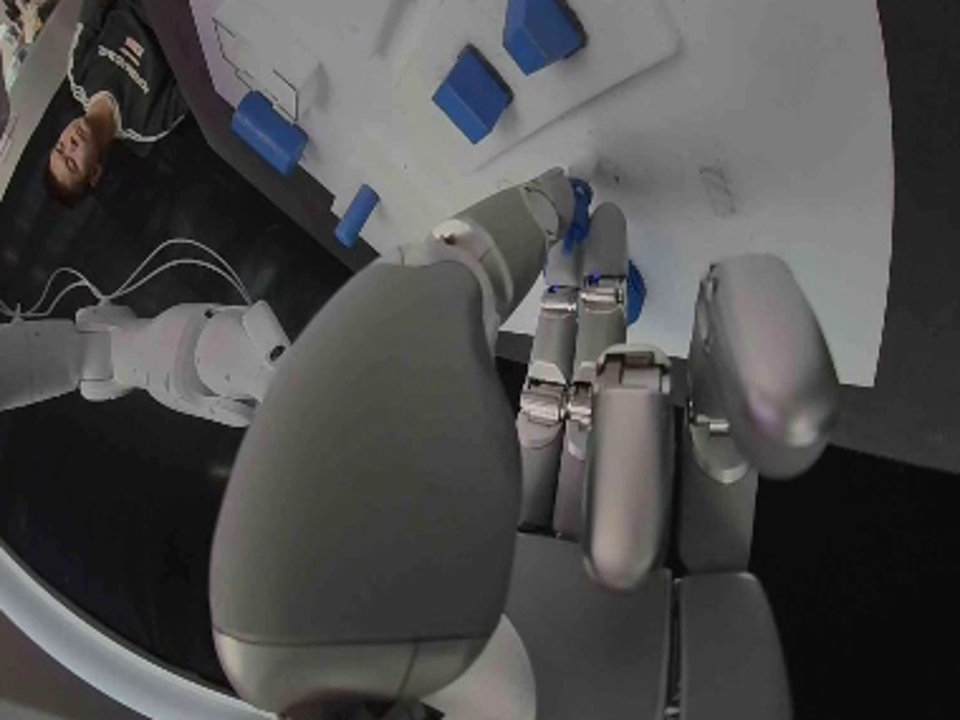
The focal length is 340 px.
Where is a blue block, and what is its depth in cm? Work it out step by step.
Pixel: (471, 97)
Edges: (450, 71), (497, 118)
Apparent size = sqrt((497 - 450)^2 + (118 - 71)^2) = 66 px
Real size: about 2.0 cm
Distance from the camera = focal length * real size / apparent size = 340 * 2.0 / 66 = 10.3 cm
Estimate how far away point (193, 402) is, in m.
0.318
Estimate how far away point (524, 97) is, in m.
0.107
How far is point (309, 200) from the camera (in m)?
0.452
